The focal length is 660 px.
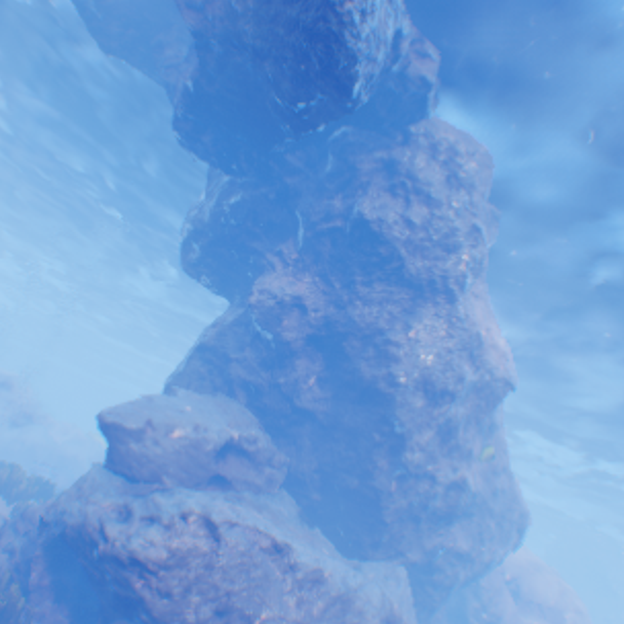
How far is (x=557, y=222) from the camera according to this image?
16539 millimetres

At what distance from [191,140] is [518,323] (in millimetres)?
13475

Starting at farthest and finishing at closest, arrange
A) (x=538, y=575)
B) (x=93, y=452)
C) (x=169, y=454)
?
(x=93, y=452), (x=538, y=575), (x=169, y=454)

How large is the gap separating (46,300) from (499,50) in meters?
47.1

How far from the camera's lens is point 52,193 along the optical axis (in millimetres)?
29071

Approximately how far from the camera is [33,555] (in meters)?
12.5

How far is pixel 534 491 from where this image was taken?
43813 mm

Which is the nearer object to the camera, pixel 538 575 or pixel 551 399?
pixel 538 575

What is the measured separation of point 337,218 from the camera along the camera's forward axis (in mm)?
14106

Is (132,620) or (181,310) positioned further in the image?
(181,310)

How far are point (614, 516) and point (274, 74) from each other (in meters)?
39.5

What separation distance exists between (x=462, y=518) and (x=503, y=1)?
11.9 metres

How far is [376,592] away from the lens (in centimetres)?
1266

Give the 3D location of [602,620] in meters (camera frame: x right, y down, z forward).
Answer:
(18.79, 20.05, 44.00)

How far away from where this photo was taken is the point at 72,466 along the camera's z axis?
2955 centimetres

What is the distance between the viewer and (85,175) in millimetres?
25663

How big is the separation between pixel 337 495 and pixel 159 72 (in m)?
10.4

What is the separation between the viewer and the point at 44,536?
1201cm

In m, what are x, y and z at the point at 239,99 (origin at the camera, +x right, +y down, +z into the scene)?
(-1.39, -4.00, 12.18)

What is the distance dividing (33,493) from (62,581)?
6537 millimetres

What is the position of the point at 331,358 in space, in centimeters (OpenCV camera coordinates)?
(40, 100, 1448)

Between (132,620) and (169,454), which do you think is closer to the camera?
(132,620)

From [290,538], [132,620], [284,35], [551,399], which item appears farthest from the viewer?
[551,399]
